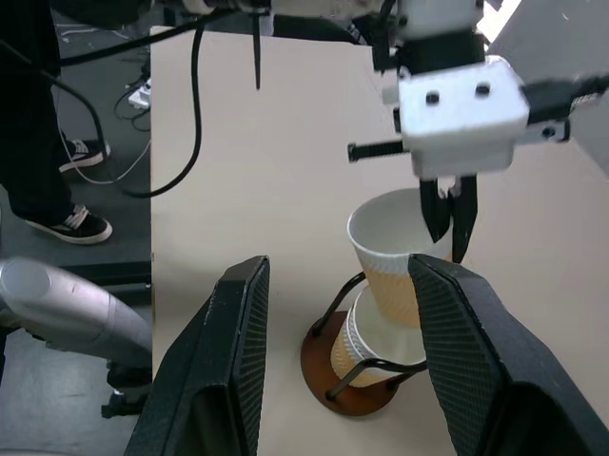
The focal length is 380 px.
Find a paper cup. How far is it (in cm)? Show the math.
Position in the image: (390, 218)
Edge pixels: (366, 275), (451, 240)
Size in pixels = √((451 - 366)² + (275 - 240)²) = 92 px
Physical size ≈ 5.8 cm
Distance from the camera = focal length · physical size / size in pixels = 380 · 5.8 / 92 = 24.0 cm
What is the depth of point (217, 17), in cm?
23.9
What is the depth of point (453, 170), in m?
0.159
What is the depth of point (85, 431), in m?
0.951
